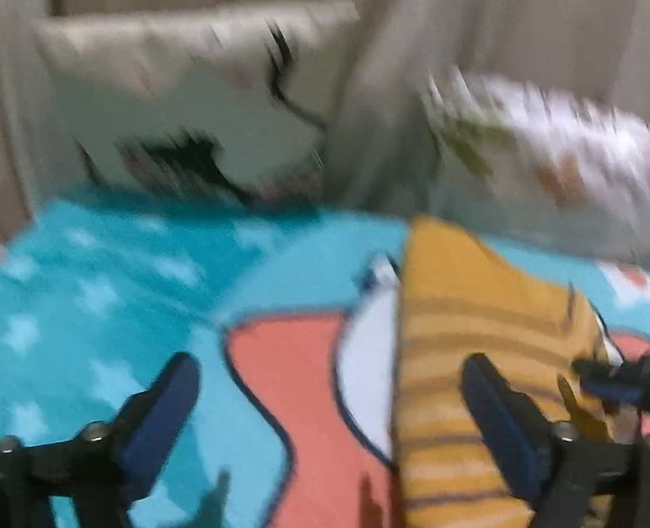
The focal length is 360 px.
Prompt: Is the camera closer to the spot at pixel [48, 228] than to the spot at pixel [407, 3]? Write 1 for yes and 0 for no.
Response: 0

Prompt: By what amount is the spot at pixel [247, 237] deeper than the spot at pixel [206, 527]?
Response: Roughly 8.8 inches

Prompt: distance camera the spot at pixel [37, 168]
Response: Roughly 15.9 inches

